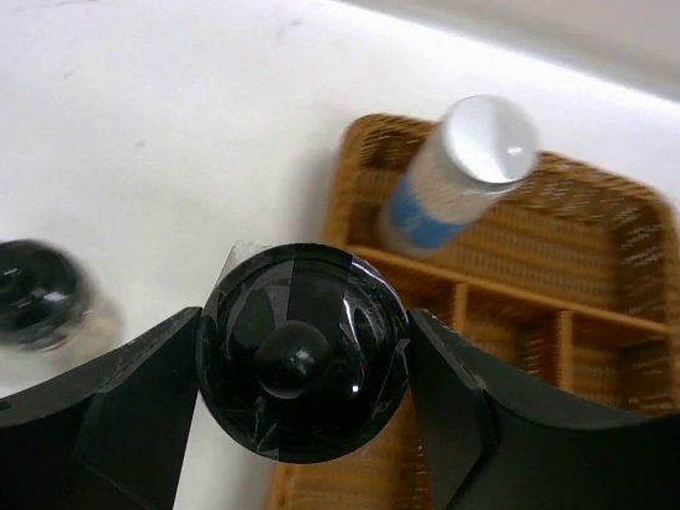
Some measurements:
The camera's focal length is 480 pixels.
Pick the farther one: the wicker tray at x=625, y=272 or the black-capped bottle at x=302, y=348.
wicker tray
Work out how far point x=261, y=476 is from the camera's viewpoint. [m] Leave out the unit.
0.332
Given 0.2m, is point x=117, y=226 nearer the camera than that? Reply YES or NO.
NO.
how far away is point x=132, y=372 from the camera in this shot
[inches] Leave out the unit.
3.6
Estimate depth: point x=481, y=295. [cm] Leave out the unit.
36.5
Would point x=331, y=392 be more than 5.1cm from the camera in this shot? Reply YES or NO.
YES.
